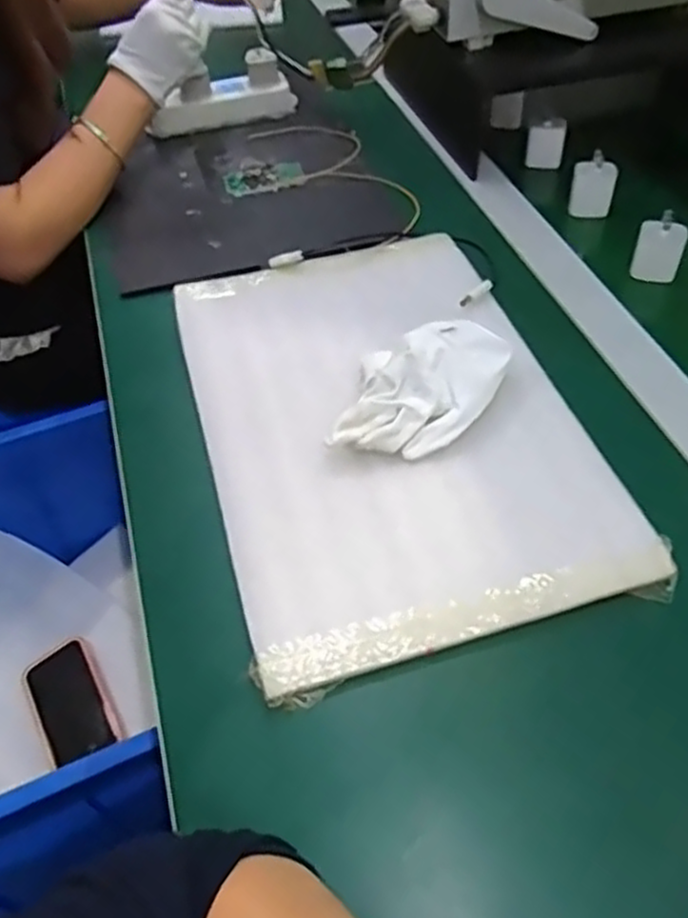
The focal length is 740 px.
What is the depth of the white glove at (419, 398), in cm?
56.4
